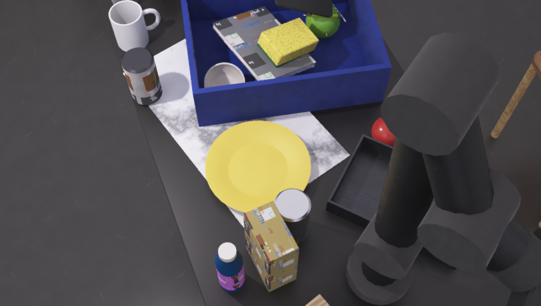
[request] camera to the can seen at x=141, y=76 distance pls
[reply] Approximately 1.27 meters.
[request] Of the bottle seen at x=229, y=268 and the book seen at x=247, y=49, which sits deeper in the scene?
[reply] The book lies farther out.
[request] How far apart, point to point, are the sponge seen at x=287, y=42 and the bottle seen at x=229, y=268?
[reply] About 0.51 meters apart.
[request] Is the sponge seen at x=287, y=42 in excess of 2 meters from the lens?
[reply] no
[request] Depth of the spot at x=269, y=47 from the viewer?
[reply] Roughly 1.31 meters from the viewpoint.
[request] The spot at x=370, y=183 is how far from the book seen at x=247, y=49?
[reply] Just about 0.39 meters.
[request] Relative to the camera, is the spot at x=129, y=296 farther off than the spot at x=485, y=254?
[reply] yes
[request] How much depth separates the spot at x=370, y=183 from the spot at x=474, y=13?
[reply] Around 1.39 meters, I think.
